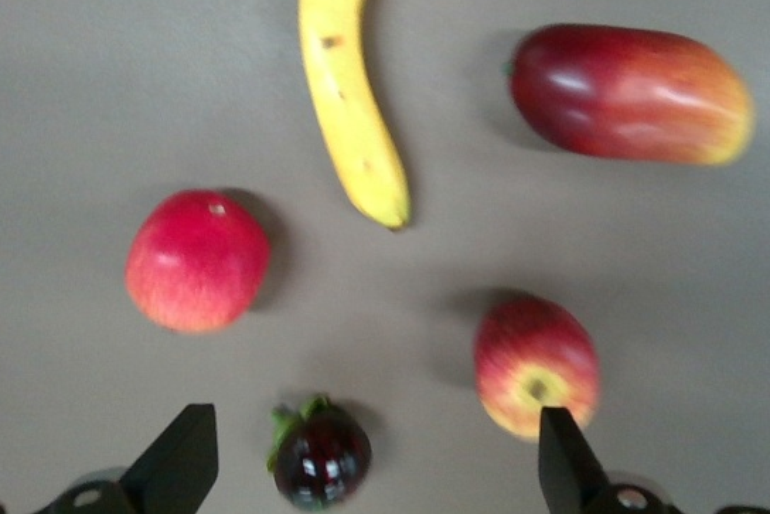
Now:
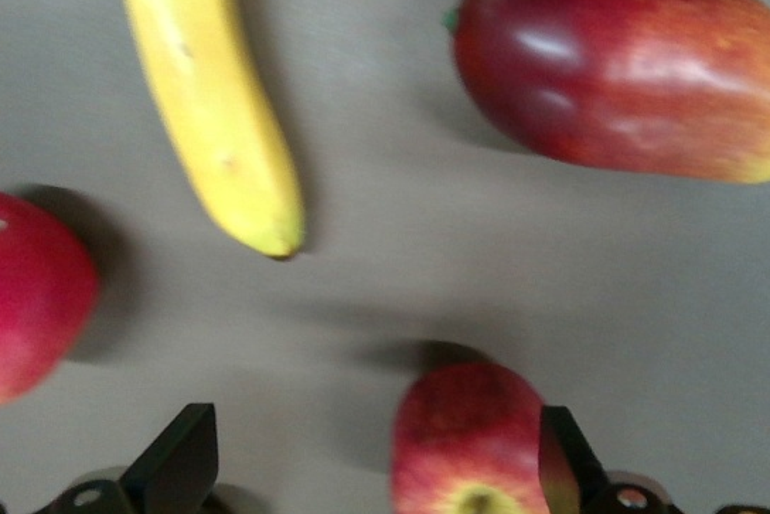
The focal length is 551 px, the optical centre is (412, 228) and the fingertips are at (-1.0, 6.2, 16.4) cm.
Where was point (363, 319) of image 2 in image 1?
[450, 272]
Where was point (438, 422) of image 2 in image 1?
[507, 329]
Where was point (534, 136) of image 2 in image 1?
[565, 140]
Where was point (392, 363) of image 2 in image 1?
[470, 303]
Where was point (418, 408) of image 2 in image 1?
[492, 323]
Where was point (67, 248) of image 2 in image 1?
[256, 226]
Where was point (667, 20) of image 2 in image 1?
[643, 64]
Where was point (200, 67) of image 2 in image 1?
[348, 104]
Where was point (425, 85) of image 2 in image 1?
[489, 109]
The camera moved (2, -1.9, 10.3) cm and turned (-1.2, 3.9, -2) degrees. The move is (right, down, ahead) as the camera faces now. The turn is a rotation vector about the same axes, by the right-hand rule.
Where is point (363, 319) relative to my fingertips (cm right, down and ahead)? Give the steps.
In image 1: (450, 272)
Lens distortion: small
Corrected for the turn = (450, 272) rotated by (1.2, -3.9, 2) degrees = (411, 261)
Disparity in y = 261 - 319 = -58 px
Pixels from centre = 261 - 228 = 33 px
Depth = (focal length × move down - pixels from centre × move ahead) / disparity = (551 × (-1.9) - 33 × 10.3) / (-58) = (-1046.9 - 339.9) / (-58) = -1386.8 / (-58) = 23.9 cm
Right of the camera = (x - centre x) × depth / focal length = (363 - 412) × 23.9 / 551 = -2.1 cm
Down from the camera = (y - centre y) × depth / focal length = (319 - 228) × 23.9 / 551 = 3.9 cm
Offset = (right, down, depth) - fingertips = (-2.1, 3.9, 23.9) - (-1.0, 6.2, 16.4) = (-1.1, -2.3, 7.5) cm
If I closed now, would that point be between the fingertips? no
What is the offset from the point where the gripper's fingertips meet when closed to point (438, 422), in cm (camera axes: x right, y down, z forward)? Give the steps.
In image 1: (507, 329)
Lens distortion: small
Corrected for the turn = (507, 329) rotated by (1.2, -3.9, 2) degrees = (465, 319)
Disparity in y = 319 - 422 = -103 px
Pixels from centre = 319 - 228 = 91 px
Depth = (focal length × move down - pixels from centre × move ahead) / disparity = (551 × (-1.9) - 91 × 10.3) / (-103) = (-1046.9 - 937.3) / (-103) = -1984.2 / (-103) = 19.3 cm
Right of the camera = (x - centre x) × depth / focal length = (438 - 412) × 19.3 / 551 = 0.9 cm
Down from the camera = (y - centre y) × depth / focal length = (422 - 228) × 19.3 / 551 = 6.8 cm
Offset = (right, down, depth) - fingertips = (0.9, 6.8, 19.3) - (-1.0, 6.2, 16.4) = (1.9, 0.6, 2.9) cm
If I closed now, would that point be between the fingertips? no
